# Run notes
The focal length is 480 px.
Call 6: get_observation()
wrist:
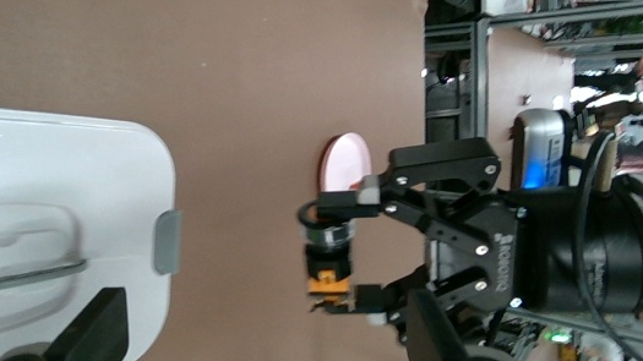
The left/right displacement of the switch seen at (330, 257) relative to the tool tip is 1.4 in to the right.
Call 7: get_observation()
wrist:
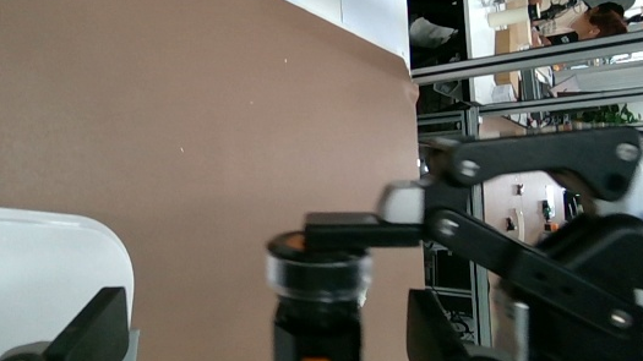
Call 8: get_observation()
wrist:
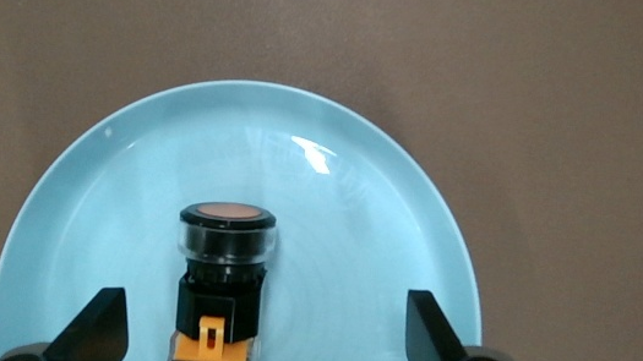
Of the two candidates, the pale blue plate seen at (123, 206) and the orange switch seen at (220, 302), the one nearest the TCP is the orange switch.
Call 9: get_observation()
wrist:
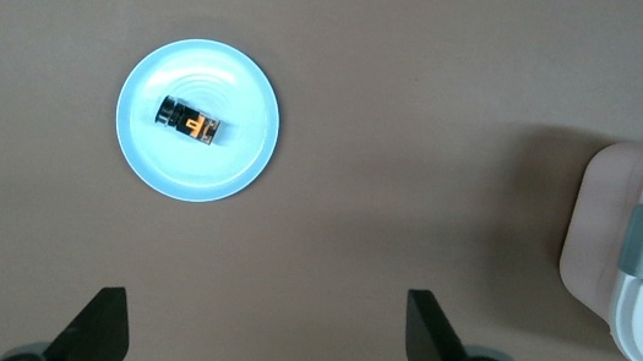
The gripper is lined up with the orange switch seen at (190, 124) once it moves 4.2 in to the left and 1.7 in up.
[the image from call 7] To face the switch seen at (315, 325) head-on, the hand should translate 0.7 in to the right and 1.1 in down.
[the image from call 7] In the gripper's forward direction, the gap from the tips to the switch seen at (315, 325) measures 1.9 in.
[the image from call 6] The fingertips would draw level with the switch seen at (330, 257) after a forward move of 7.3 in.
